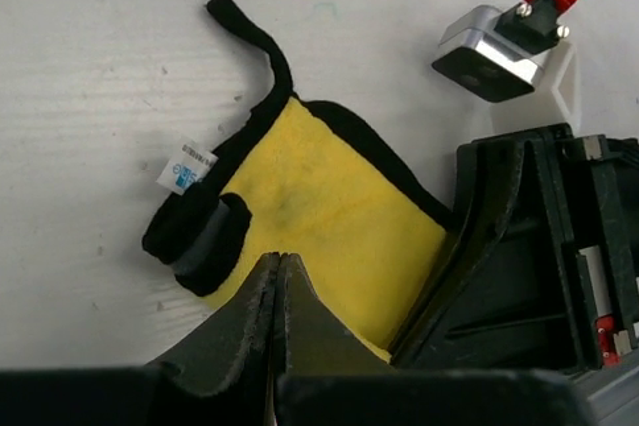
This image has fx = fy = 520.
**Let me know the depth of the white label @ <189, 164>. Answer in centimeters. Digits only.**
21.1

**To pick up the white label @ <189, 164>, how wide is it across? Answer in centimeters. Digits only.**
1.4

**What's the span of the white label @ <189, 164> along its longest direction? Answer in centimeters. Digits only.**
2.1

